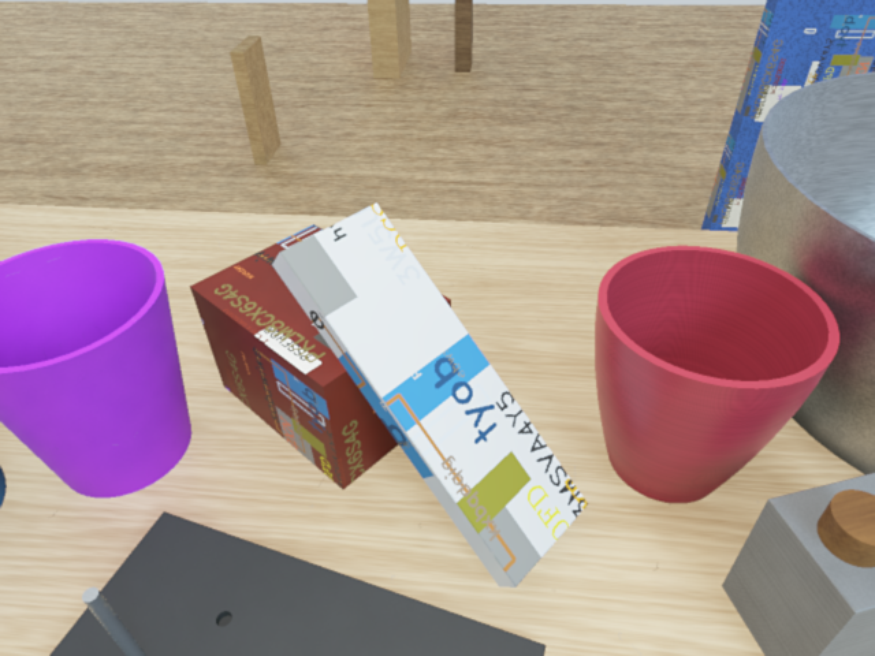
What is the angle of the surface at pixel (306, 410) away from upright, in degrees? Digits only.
0
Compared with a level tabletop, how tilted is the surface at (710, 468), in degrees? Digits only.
78
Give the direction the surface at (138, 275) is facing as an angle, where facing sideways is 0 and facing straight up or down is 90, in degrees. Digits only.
8
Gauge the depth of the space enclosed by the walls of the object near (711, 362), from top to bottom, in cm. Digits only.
9.0
